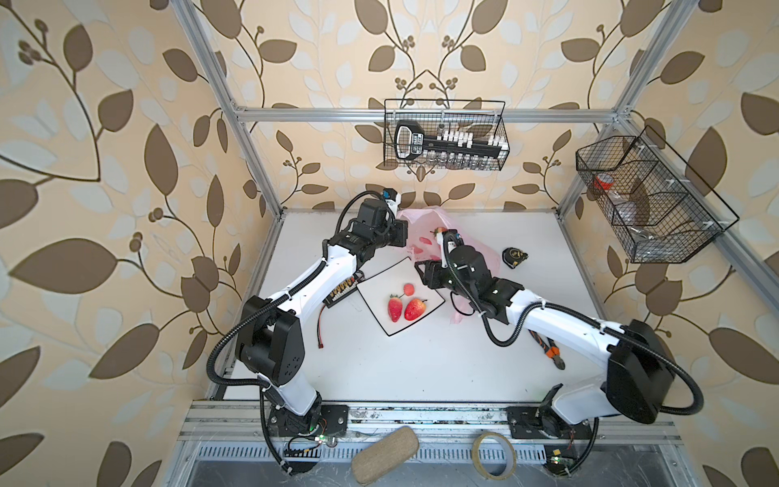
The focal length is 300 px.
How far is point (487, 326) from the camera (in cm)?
58.0
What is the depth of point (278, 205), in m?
1.243
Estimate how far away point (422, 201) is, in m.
1.233
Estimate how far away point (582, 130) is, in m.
0.993
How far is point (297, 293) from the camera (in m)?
0.495
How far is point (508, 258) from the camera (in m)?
1.052
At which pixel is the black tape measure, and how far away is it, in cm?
(512, 256), 104.5 cm
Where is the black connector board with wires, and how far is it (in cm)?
(349, 287), 99.7 cm
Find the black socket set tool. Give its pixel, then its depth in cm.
(411, 140), 85.6 cm
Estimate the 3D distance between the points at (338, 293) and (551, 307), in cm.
66.1
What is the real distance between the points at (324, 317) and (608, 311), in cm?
93.6
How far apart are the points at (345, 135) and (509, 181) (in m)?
0.635
